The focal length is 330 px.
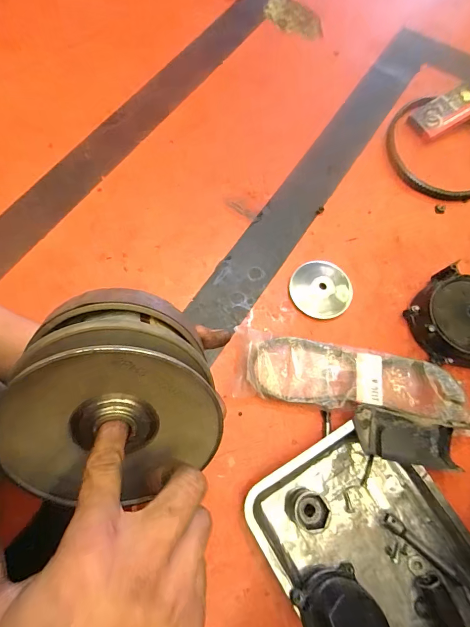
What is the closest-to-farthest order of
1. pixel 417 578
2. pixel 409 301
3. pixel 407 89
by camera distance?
pixel 417 578, pixel 409 301, pixel 407 89

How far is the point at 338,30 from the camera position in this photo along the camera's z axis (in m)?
0.92

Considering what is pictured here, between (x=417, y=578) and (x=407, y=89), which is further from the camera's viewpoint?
(x=407, y=89)

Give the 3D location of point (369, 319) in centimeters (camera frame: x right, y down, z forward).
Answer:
(24.4, 1.3, 62.4)

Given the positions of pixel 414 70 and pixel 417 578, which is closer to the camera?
pixel 417 578

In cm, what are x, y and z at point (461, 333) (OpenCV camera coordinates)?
(36.6, 3.4, 56.1)

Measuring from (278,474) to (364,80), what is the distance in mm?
918

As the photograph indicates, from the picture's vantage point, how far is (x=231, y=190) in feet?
2.30

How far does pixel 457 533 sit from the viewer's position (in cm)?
50.1

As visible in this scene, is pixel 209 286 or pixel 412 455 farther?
pixel 209 286

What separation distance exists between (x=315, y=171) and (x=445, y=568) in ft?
2.40

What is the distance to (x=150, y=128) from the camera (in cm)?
76.2

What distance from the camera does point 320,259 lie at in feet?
2.18

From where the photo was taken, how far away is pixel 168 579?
0.509 feet

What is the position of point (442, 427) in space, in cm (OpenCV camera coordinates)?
(31.8, 17.6, 52.9)

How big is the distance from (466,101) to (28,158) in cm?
97.7

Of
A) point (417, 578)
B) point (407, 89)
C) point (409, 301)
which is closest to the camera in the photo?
point (417, 578)

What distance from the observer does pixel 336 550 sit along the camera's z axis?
0.49 metres

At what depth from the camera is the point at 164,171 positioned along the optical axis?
70.8 centimetres

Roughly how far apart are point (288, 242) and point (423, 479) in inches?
17.78

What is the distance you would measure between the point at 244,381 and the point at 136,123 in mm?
631

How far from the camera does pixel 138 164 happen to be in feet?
2.32

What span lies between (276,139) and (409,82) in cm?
37.7
